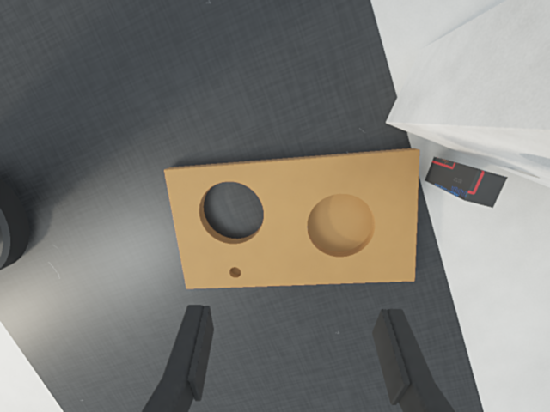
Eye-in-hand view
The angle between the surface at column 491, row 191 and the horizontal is 0°.
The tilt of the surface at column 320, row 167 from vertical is 90°.
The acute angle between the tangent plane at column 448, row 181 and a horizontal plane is 90°.
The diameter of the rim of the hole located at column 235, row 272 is 0.4 inches.
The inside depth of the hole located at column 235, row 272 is 0.2 inches.
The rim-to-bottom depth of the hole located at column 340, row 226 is 0.4 inches.
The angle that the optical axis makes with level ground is 73°.
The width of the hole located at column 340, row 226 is 1.8 inches.
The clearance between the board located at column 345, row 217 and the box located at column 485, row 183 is 0.3 inches.
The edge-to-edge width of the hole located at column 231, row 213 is 1.8 inches.
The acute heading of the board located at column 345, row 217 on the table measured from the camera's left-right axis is 5°.
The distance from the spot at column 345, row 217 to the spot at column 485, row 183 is 3.5 inches.
